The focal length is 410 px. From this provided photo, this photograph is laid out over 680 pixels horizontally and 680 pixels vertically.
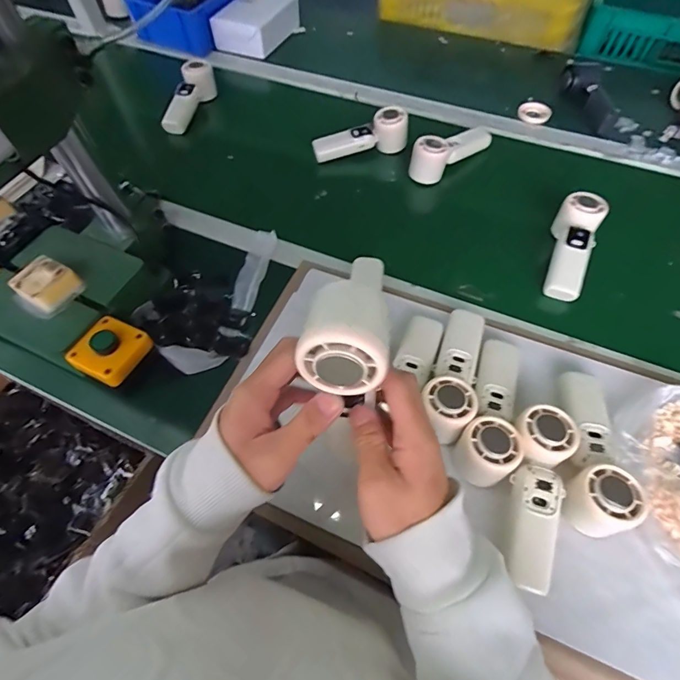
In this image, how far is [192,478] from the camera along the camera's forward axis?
10.96 inches

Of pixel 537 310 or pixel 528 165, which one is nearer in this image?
pixel 537 310

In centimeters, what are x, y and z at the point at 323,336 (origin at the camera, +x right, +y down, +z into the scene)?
(-1.0, -0.2, 23.4)

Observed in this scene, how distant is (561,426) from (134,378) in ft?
1.587

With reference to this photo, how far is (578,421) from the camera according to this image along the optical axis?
0.420 meters

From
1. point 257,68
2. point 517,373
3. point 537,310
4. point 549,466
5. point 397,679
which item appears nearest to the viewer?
point 397,679

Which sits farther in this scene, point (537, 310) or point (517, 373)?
point (537, 310)

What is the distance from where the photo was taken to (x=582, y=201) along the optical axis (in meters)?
0.575

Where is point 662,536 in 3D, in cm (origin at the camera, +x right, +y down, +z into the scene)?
(30.6, 18.6, 38.8)

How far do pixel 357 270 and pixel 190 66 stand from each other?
57.2 centimetres

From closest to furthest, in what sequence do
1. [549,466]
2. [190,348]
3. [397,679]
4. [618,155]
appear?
[397,679] < [549,466] < [190,348] < [618,155]

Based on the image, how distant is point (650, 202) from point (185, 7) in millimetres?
995

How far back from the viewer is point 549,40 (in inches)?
36.95

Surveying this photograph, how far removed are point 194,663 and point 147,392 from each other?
1.128 feet

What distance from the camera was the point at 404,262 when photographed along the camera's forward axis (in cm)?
72.6

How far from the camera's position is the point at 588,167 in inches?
27.45

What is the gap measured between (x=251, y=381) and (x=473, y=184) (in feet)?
1.933

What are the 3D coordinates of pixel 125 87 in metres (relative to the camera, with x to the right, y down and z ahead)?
(-0.543, -0.640, 1.037)

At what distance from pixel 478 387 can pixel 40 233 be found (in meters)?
0.605

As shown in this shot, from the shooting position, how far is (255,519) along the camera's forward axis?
0.574m

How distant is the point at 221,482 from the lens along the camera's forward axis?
27.4cm

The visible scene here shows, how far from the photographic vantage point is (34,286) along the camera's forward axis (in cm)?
47.6
